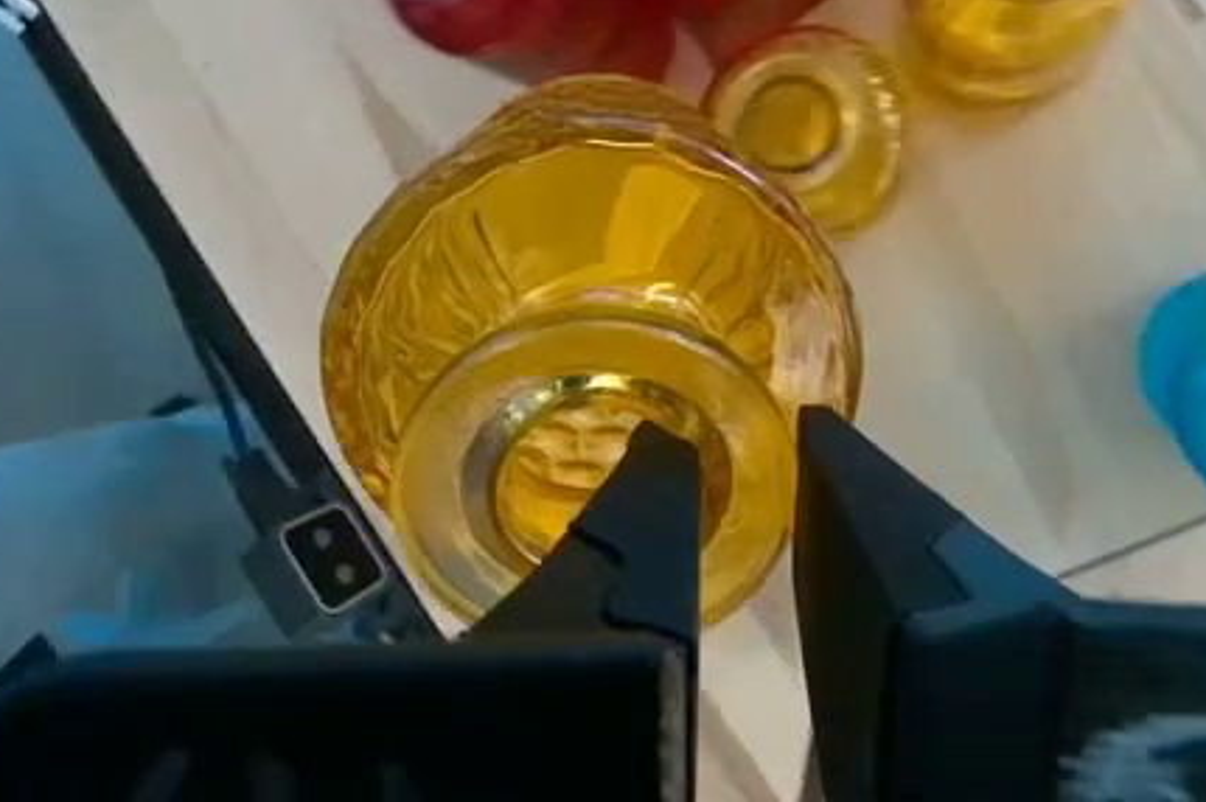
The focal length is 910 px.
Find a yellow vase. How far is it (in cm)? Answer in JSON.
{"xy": [590, 287], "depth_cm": 10.8}
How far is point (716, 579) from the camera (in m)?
0.101
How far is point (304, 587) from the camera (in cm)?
38.0
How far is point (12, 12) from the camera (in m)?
0.462
